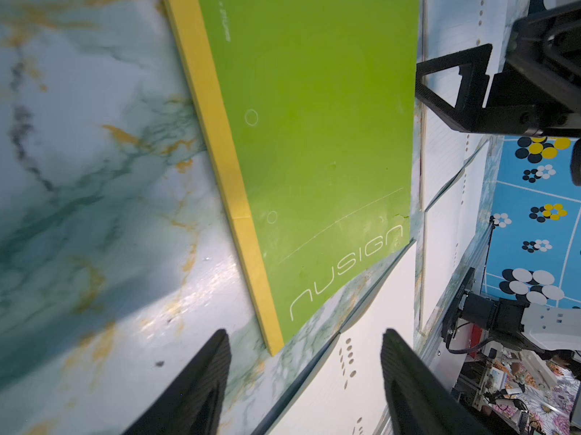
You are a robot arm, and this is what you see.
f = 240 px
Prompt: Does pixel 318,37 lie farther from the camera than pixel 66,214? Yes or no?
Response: Yes

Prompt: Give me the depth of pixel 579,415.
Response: Looks like 71.6cm.

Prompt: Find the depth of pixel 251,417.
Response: Its depth is about 16.0cm.

